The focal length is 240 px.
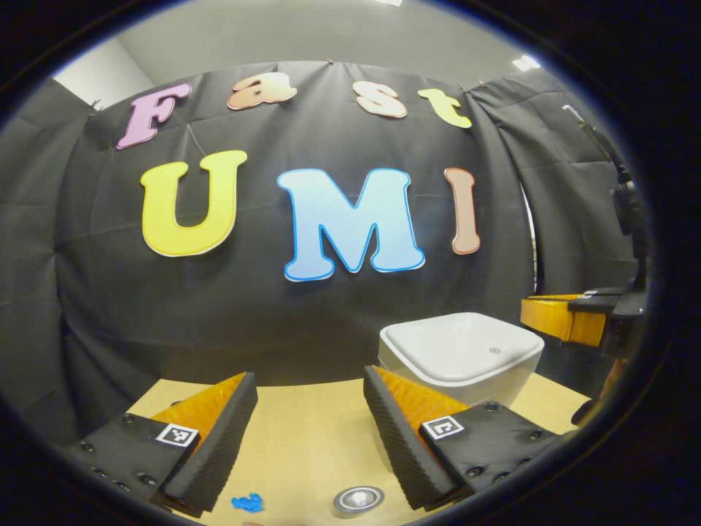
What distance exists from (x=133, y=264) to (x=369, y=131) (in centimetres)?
86.1

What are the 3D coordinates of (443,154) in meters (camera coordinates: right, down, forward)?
(0.355, -0.434, 0.715)

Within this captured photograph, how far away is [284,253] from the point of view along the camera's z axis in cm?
56.3

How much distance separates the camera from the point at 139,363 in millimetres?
428

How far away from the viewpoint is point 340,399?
52.1cm

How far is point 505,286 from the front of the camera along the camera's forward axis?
754 millimetres

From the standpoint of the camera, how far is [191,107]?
0.503 metres

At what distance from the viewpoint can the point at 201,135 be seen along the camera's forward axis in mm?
515

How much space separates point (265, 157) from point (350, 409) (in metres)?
0.794

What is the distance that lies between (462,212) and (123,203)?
107.7 cm

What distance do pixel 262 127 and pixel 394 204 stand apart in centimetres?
47.9

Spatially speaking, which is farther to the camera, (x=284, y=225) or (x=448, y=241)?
(x=448, y=241)

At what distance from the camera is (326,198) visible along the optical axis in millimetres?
596

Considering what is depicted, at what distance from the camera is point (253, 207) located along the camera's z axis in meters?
0.549

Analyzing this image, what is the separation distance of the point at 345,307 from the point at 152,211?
0.622m

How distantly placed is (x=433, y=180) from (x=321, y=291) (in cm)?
53.2

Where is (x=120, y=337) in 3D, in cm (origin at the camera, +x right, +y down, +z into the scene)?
(-67.9, 26.0, 41.1)

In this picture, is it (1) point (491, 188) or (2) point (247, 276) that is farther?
(1) point (491, 188)

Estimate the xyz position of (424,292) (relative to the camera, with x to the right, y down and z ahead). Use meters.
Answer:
(0.218, 0.094, 0.654)

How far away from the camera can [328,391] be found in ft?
1.828

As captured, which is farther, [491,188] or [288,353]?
[491,188]
